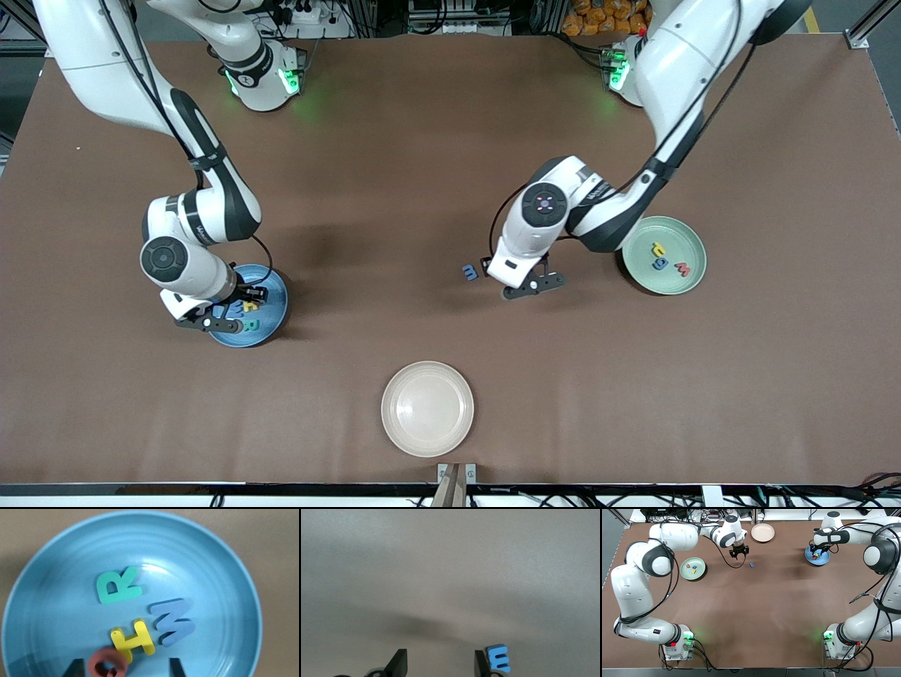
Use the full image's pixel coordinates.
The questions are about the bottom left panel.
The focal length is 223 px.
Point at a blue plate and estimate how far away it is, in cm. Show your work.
Position in the image: (60, 597)
Opposite edges: (3, 616), (261, 616)
Size in pixels = 261 − 3 = 258 px
True size ≈ 19.3 cm
Depth = focal length × true size / size in pixels = 223 × 19.3 / 258 = 16.7 cm
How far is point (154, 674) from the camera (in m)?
0.193
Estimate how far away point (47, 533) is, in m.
0.173
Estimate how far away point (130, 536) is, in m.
0.169
